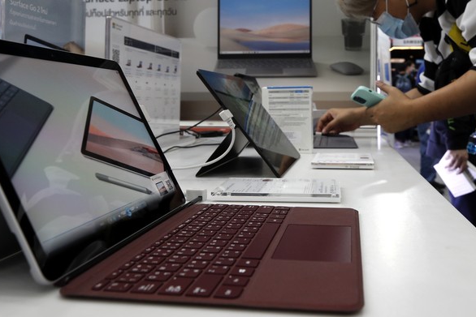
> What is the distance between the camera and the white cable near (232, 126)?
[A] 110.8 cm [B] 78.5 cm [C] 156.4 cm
B
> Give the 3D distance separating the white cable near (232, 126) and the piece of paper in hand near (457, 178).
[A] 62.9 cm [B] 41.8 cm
A
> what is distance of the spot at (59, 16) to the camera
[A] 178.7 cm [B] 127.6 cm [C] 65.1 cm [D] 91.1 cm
D
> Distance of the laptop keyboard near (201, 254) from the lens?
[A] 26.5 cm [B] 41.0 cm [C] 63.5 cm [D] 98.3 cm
B
